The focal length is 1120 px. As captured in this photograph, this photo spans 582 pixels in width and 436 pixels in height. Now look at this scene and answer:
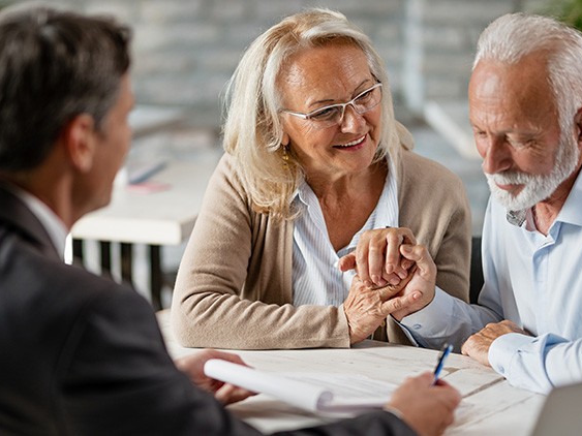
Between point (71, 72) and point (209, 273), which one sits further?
point (209, 273)

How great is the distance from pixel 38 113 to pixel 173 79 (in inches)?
139

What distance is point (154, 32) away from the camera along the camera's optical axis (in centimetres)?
466

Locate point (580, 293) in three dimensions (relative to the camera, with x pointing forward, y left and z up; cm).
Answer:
(184, -48, -13)

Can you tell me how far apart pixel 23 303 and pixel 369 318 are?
0.87 m

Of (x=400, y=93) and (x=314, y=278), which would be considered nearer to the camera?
(x=314, y=278)

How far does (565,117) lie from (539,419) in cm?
86

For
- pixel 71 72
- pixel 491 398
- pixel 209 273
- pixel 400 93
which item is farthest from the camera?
pixel 400 93

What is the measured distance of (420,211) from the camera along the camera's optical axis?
219cm

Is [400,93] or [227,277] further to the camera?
[400,93]

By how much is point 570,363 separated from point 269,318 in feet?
1.80

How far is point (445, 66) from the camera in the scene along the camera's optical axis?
4.45 m

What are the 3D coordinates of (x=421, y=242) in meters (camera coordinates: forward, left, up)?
(2.17, -0.25, -0.05)

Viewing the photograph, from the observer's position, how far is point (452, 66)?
175 inches

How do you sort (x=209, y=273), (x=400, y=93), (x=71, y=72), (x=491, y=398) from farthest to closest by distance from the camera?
(x=400, y=93), (x=209, y=273), (x=491, y=398), (x=71, y=72)

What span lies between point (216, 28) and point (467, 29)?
103cm

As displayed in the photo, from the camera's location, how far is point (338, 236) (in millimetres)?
2194

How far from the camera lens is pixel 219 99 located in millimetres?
4605

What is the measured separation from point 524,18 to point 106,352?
3.19ft

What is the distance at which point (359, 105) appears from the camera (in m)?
2.15

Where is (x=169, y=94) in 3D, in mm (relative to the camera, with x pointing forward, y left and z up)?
(4733, 515, 521)

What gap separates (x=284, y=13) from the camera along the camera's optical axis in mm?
4606

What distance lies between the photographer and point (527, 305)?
200 cm
